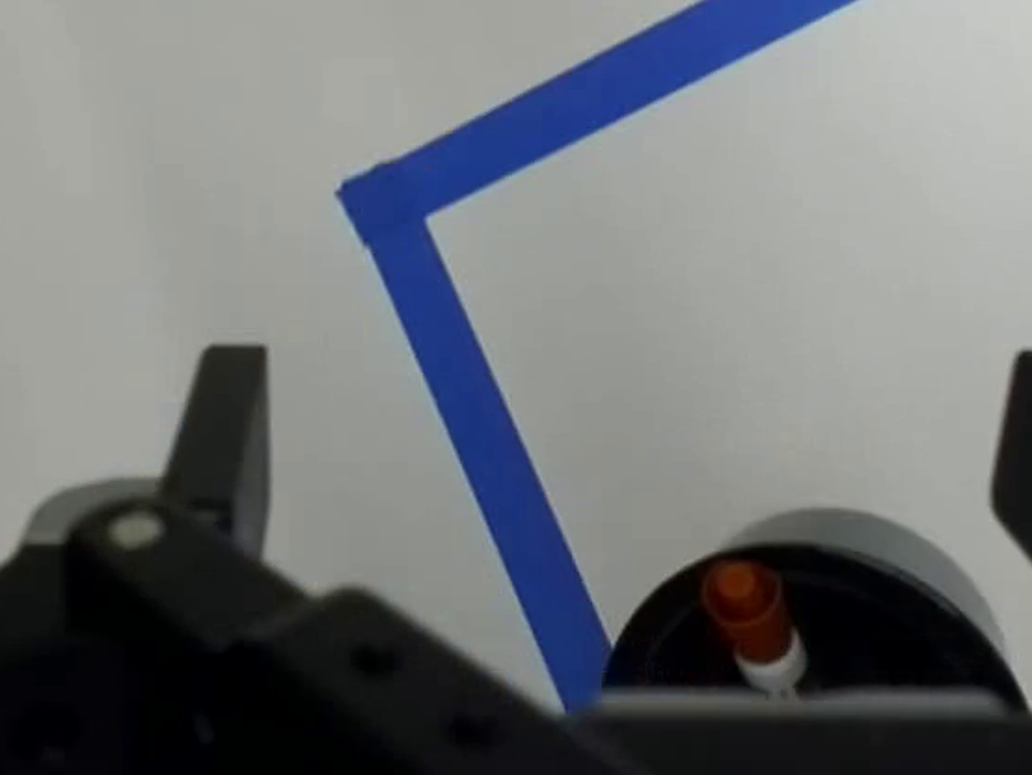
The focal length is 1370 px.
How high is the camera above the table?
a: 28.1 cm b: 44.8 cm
b

